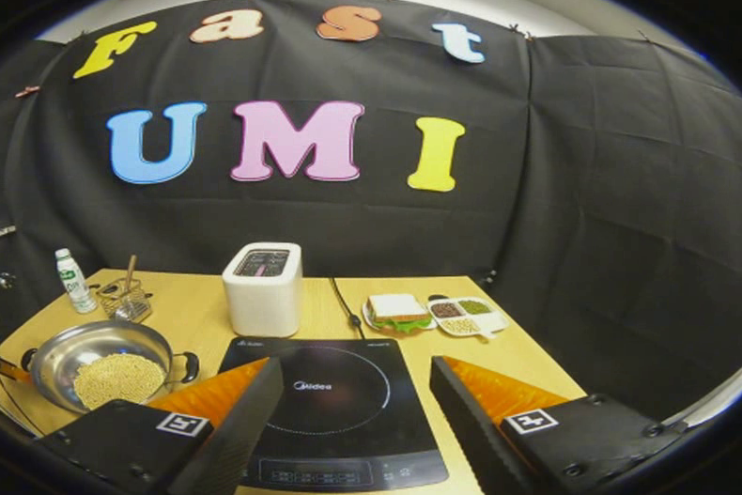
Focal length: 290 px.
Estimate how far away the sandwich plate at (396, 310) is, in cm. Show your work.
Physical span ≈ 12.2 cm
Edge pixels: (365, 314), (430, 314)
Span in the image = 430 - 365 = 65 px
Depth = focal length * physical span / span in the image = 290 * 12.2 / 65 = 54.4 cm
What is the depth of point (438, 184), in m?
0.774
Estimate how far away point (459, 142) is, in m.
0.716
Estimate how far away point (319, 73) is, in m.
0.568
